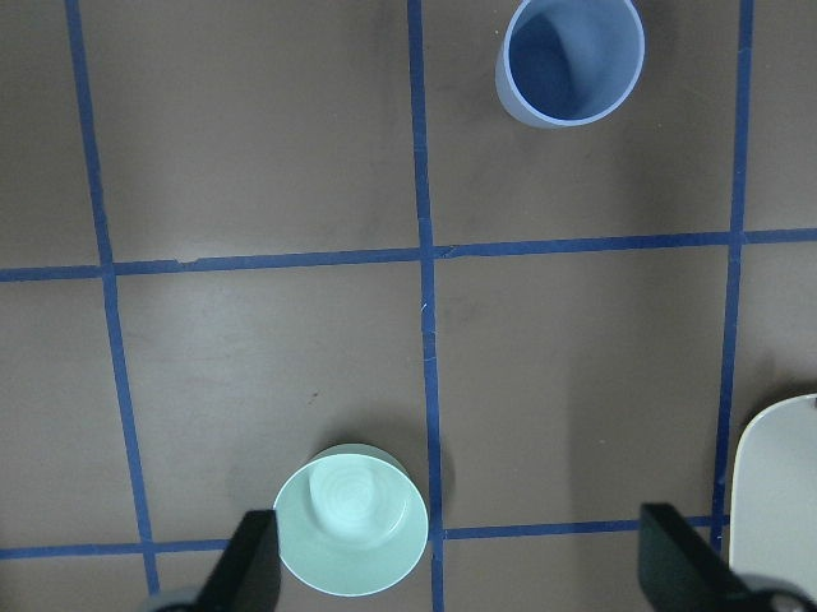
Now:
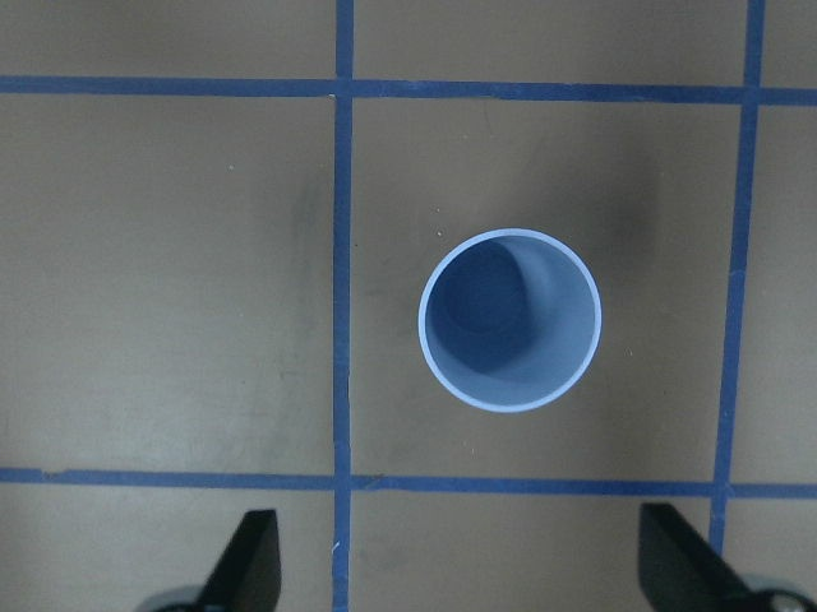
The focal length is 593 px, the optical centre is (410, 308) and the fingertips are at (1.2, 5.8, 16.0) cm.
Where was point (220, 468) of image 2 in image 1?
[326, 248]
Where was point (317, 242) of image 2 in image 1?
[395, 47]
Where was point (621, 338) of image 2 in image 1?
[651, 113]
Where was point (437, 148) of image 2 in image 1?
out of view
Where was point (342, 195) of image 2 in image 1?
[414, 4]
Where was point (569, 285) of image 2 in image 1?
[616, 34]
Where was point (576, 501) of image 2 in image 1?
[618, 255]
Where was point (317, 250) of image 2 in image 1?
[395, 54]
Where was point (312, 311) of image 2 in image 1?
[394, 108]
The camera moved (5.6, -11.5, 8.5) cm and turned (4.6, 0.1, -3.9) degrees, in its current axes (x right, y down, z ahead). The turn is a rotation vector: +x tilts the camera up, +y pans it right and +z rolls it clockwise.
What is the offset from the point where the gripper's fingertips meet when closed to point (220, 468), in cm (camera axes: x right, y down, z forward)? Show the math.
Same point in image 1: (326, 248)
Lens distortion: small
Without the rotation = (326, 248) rotated by (-4.6, -0.1, 3.9) degrees = (328, 290)
Disparity in y = 290 - 468 = -178 px
Pixels from centre = 290 - 308 = -18 px
Depth = (focal length * move down - pixels from centre * move ahead) / disparity = (593 * (-11.5) - (-18) * 8.5) / (-178) = (-6819.5 - (-153)) / (-178) = -6666.5 / (-178) = 37.5 cm
Right of the camera = (x - centre x) * depth / focal length = (220 - 410) * 37.5 / 593 = -12.0 cm
Down from the camera = (y - centre y) * depth / focal length = (468 - 308) * 37.5 / 593 = 10.1 cm
From the fingertips = (right, down, depth) - fingertips = (-12.0, 10.1, 37.5) - (1.2, 5.8, 16.0) = (-13.2, 4.3, 21.5) cm
Between the fingers? no
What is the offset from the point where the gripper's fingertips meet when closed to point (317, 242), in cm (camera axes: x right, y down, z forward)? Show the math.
Same point in image 1: (395, 47)
Lens distortion: small
Without the rotation = (395, 47) rotated by (-4.6, -0.1, 3.9) degrees = (410, 102)
Disparity in y = 102 - 242 = -140 px
Pixels from centre = 102 - 308 = -206 px
Depth = (focal length * move down - pixels from centre * move ahead) / disparity = (593 * (-11.5) - (-206) * 8.5) / (-140) = (-6819.5 - (-1751)) / (-140) = -5068.5 / (-140) = 36.2 cm
Right of the camera = (x - centre x) * depth / focal length = (317 - 410) * 36.2 / 593 = -5.7 cm
Down from the camera = (y - centre y) * depth / focal length = (242 - 308) * 36.2 / 593 = -4.0 cm
From the fingertips = (right, down, depth) - fingertips = (-5.7, -4.0, 36.2) - (1.2, 5.8, 16.0) = (-6.9, -9.8, 20.2) cm
Between the fingers? no
